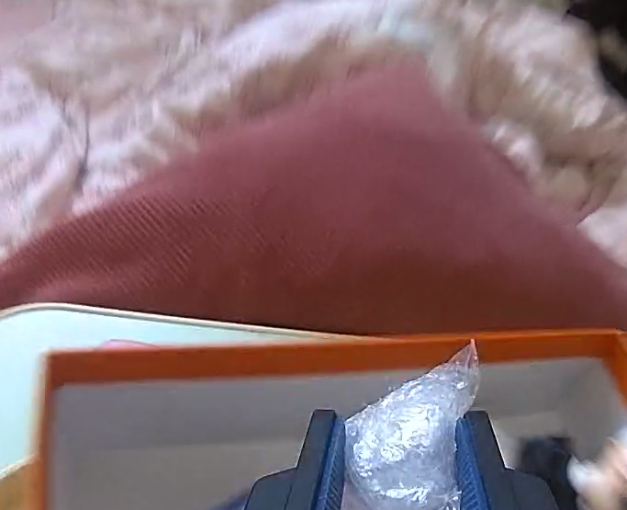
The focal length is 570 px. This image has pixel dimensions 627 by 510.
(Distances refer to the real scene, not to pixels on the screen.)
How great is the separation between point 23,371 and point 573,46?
2.350 feet

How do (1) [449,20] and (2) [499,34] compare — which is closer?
(1) [449,20]

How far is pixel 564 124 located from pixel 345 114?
14.49 inches

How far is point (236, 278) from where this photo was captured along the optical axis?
273 millimetres

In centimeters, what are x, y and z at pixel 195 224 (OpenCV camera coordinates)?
(-6.0, -1.5, 28.0)

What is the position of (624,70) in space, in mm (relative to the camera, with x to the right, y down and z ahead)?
(636, -400, 1004)

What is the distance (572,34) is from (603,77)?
37.9 cm

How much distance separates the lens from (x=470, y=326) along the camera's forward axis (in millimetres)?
282

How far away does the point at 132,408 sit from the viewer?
0.191 meters

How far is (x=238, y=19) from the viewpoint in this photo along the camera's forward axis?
692 millimetres

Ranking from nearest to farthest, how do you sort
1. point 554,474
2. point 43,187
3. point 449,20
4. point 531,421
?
point 554,474 → point 531,421 → point 43,187 → point 449,20

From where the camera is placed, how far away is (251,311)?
0.270 meters

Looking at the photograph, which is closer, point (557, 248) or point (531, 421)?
point (531, 421)

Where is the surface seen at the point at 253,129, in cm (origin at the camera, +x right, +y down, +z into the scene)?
(-3.7, -7.5, 33.0)

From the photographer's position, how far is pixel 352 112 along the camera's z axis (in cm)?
34.0

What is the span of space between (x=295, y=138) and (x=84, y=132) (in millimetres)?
319

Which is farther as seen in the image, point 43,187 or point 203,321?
point 43,187

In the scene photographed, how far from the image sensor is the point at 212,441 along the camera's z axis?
218 mm

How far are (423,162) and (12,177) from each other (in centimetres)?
37.7

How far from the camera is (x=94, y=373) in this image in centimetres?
17.4

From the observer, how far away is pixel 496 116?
1.895 feet

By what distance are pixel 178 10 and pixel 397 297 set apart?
592 millimetres

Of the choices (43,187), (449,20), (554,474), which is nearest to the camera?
(554,474)
